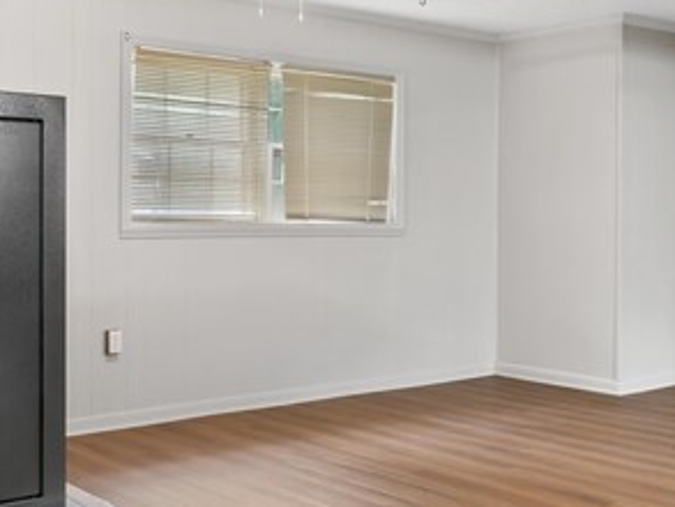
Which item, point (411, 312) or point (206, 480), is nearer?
point (206, 480)

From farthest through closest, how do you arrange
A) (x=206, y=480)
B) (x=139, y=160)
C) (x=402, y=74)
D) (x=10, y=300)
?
(x=402, y=74) > (x=139, y=160) > (x=206, y=480) > (x=10, y=300)

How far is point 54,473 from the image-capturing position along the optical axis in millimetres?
3915

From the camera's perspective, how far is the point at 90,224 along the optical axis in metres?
5.35

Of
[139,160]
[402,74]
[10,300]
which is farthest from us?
[402,74]

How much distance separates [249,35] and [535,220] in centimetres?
250

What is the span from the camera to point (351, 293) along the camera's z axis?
6.60 m

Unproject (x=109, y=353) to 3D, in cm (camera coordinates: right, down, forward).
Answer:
(-122, 53, 542)

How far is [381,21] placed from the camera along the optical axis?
6.63m

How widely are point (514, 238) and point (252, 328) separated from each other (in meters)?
2.26

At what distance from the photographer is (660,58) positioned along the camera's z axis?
6894 mm

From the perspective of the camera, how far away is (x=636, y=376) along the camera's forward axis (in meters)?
6.81

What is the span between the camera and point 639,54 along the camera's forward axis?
673cm

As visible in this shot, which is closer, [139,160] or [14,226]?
[14,226]

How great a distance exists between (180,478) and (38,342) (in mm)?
1016

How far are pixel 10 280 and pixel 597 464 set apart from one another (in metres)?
2.81

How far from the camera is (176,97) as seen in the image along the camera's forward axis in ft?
18.8

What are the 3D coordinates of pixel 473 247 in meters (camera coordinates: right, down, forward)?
(0.98, -0.05, 7.33)

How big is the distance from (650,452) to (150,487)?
96.6 inches

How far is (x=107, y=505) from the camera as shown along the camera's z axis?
407 centimetres

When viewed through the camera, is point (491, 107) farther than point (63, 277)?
Yes

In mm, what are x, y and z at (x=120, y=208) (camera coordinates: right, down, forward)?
(-1171, -245, 5459)

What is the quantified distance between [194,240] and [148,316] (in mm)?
511
